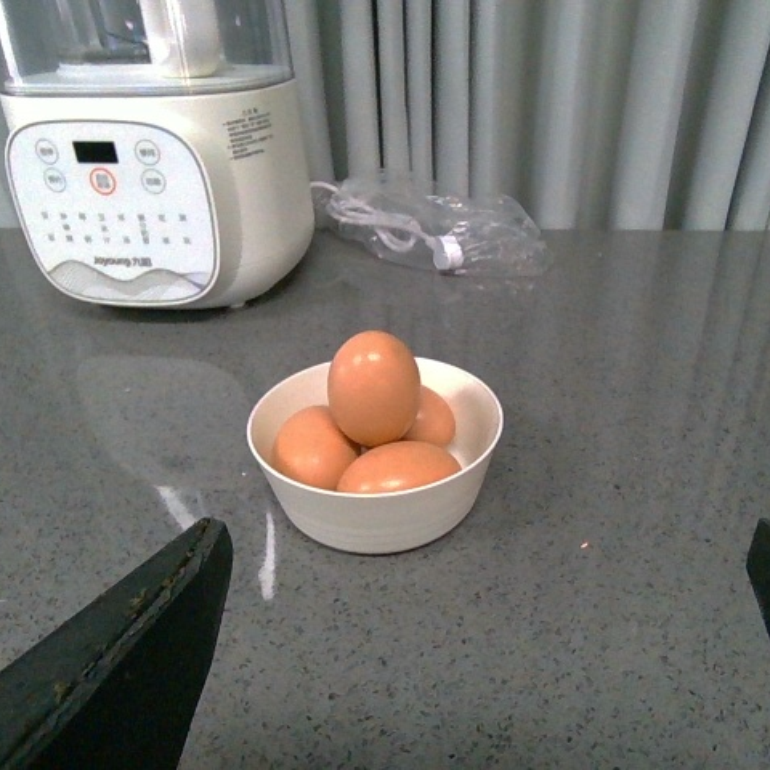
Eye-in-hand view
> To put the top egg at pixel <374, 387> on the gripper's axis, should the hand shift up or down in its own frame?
down
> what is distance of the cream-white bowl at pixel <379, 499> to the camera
about 253 mm
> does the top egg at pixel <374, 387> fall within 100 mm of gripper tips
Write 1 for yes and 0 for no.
0
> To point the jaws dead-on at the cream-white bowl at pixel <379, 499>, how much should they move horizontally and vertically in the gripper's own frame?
left 27 mm / down 93 mm
